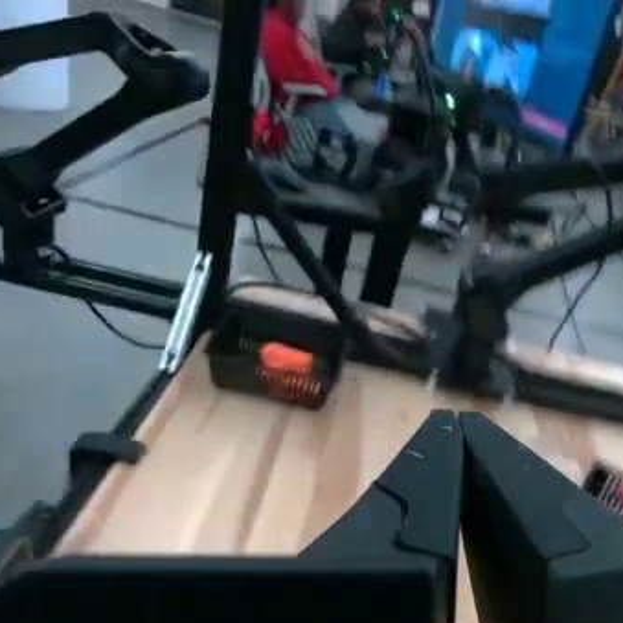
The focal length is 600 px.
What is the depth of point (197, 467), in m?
0.575
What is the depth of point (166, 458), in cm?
57.7
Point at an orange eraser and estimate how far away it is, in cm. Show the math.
Location: (283, 359)
Edge pixels: (261, 354), (313, 361)
Size in pixels = √((313 − 261)² + (361 − 354)²) = 52 px
Real size ≈ 6.2 cm
Distance from the camera = focal length × real size / size in pixels = 600 × 6.2 / 52 = 71.5 cm
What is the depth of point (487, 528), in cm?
8.0
